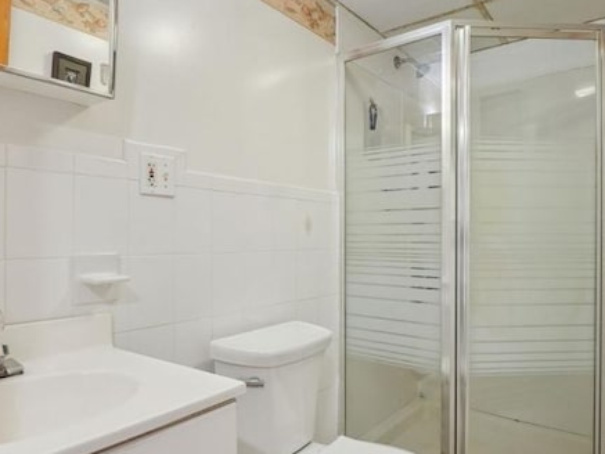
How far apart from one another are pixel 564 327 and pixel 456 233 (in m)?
0.60

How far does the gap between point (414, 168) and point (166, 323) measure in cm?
124

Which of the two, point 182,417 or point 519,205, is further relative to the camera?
point 519,205

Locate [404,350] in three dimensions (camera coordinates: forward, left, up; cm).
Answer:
(204, -44, -54)

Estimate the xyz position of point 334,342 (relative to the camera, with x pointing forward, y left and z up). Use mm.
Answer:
(2128, -141, -534)

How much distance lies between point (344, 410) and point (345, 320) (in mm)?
416

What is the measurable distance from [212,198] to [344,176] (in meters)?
0.87

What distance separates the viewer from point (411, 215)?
79.6 inches

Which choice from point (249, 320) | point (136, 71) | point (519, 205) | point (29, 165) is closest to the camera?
point (29, 165)

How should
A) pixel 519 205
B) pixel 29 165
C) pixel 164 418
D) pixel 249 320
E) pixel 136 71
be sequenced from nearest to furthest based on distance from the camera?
pixel 164 418
pixel 29 165
pixel 136 71
pixel 249 320
pixel 519 205

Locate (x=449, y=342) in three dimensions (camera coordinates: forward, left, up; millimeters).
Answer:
(1897, -581, -465)

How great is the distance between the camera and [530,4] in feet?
7.37

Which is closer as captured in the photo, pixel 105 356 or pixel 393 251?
pixel 105 356

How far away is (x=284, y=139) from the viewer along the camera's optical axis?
1867mm

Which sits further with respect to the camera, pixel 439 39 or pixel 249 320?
pixel 439 39

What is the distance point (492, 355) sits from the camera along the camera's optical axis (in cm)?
192

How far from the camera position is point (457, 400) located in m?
1.89

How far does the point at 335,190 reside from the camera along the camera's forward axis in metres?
2.19

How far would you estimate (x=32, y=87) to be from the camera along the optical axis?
3.27ft

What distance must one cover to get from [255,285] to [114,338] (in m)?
0.59

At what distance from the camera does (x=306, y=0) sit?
2.00 m

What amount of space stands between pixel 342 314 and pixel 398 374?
1.19ft

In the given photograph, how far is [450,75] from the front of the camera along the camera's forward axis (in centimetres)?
194
